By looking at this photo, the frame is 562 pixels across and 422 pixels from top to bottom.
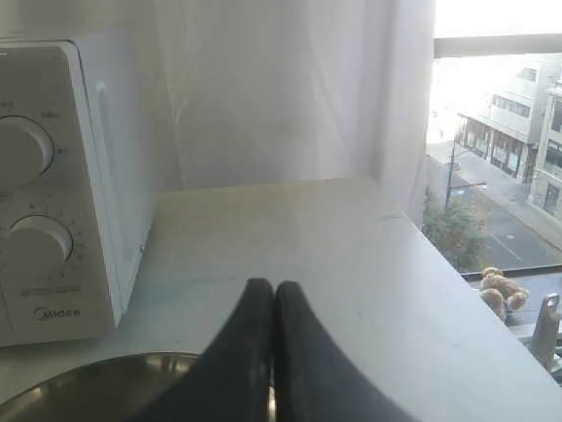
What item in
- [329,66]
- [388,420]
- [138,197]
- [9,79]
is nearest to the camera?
[388,420]

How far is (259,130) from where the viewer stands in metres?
0.801

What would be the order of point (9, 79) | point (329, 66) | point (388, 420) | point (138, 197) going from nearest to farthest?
point (388, 420), point (9, 79), point (138, 197), point (329, 66)

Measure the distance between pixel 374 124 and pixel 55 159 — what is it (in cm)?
61.7

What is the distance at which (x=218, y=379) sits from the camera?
7.5 cm

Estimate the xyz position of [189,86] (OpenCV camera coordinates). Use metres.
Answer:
(-0.145, -0.198, 0.749)

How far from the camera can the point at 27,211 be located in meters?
0.351

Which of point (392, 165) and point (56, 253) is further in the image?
point (392, 165)

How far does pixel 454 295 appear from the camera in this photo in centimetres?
49.2

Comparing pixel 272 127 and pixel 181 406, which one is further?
pixel 272 127

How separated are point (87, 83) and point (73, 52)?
0.100 feet

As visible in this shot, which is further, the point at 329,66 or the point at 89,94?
the point at 329,66

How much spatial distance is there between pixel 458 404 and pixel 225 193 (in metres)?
0.483

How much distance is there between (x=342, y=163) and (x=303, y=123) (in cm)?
10.6

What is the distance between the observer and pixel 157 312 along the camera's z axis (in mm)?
474

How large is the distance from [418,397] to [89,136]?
315mm

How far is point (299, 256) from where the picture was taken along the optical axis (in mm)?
569

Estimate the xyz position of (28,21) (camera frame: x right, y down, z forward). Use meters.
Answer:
(-0.328, -0.246, 0.614)

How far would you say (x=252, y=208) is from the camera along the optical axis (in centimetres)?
70.2

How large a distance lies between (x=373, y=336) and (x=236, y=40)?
19.81 inches

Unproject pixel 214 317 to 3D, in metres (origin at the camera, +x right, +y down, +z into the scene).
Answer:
(-0.064, 0.102, 0.466)

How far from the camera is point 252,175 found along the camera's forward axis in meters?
0.825

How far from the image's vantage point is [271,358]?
0.098 metres
